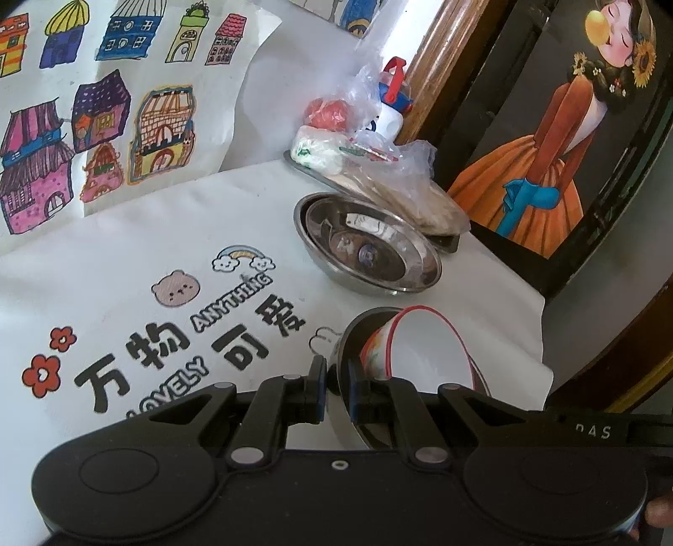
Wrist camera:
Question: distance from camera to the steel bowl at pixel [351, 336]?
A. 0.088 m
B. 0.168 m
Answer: B

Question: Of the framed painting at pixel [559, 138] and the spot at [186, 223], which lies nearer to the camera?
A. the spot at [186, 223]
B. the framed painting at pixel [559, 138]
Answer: A

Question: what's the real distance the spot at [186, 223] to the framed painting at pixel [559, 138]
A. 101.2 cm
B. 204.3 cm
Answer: A

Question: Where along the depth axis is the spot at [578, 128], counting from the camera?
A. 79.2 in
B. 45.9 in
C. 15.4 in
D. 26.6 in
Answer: D

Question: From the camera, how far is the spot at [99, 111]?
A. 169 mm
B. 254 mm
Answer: A

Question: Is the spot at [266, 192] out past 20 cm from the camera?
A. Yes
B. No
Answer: A

